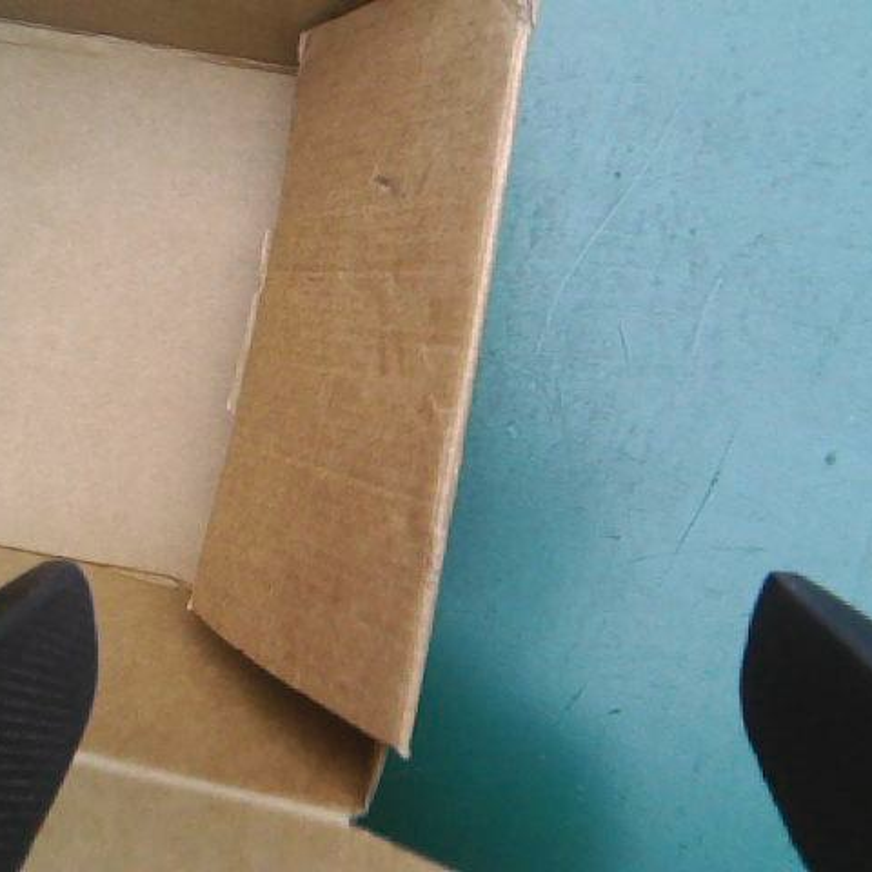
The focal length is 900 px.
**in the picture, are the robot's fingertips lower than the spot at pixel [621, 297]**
yes

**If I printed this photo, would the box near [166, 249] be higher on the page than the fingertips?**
yes

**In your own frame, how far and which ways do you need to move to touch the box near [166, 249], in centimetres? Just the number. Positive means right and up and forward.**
[-8.6, 1.0, 20.4]

